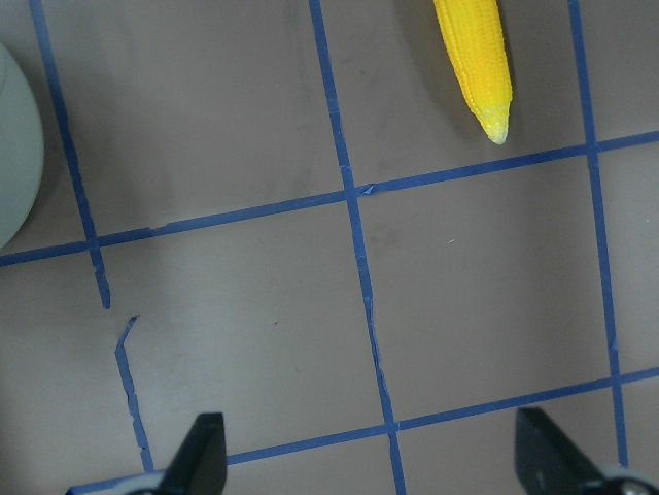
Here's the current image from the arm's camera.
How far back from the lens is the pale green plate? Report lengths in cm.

40cm

